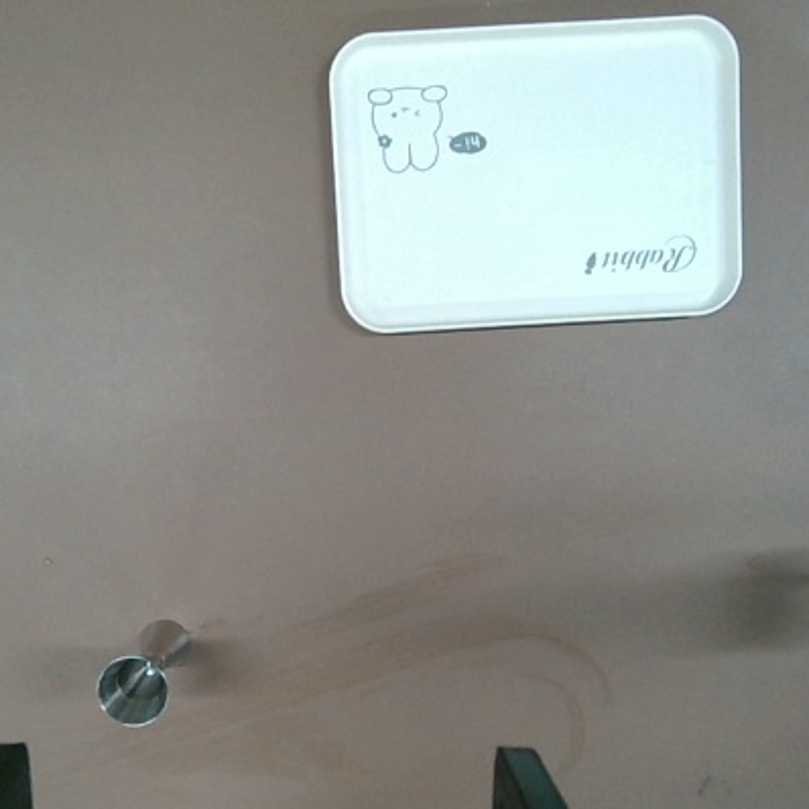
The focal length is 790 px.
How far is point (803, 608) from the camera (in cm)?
63.6
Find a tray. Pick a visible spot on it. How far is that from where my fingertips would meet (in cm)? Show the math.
Where the fingertips would meet: at (261, 794), depth ≈ 16.4 cm
Tray: at (537, 173), depth ≈ 60.0 cm
Forward = object depth - fingertip depth = 60.0 - 16.4 = 43.6 cm
Right of the fingertips ≈ 18.3 cm
Down from the fingertips ≈ -30.9 cm
Total distance = sqrt(forward^2 + right^2 + down^2) = sqrt(43.6^2 + 18.3^2 + (-30.9)^2) = 56.5 cm
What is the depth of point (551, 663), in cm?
63.7
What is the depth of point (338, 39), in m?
0.591
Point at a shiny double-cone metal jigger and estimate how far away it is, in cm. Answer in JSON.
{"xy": [131, 686], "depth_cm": 57.6}
